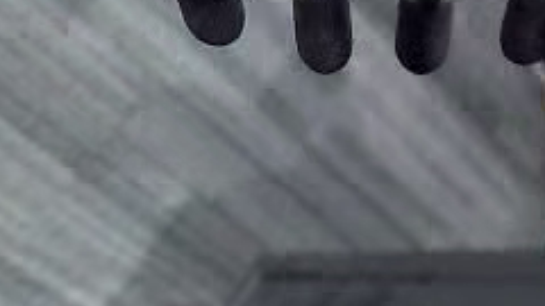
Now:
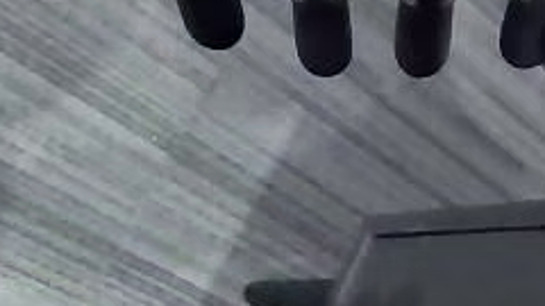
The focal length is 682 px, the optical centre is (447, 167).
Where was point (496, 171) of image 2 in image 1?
[412, 224]
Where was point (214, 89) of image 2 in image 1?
[132, 114]
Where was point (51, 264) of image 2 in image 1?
out of view
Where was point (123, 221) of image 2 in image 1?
[14, 234]
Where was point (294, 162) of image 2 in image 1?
[208, 195]
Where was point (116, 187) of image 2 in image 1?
[12, 198]
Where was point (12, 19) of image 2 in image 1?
out of view
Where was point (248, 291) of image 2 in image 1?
out of view
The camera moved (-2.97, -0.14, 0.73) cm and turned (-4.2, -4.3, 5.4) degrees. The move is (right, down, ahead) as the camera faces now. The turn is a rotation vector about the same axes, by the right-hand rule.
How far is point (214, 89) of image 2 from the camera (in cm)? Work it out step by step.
In image 1: (132, 114)
Lens distortion: small
With the camera's turn undone = (132, 114) rotated by (4.2, 4.3, -5.4) degrees = (184, 93)
Parallax in x = 184 - 214 = -30 px
Pixels from centre = 184 - 447 = -263 px
Depth = (focal length * move right - pixels from centre * move ahead) / parallax = (682 * (-2.97) - (-263) * 0.73) / (-30) = (-2025.54 - (-191.99)) / (-30) = -1833.55 / (-30) = 61.1 cm
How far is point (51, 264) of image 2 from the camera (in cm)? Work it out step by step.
In image 1: out of view, so can't triangulate
Estimated depth ~ 53.4 cm
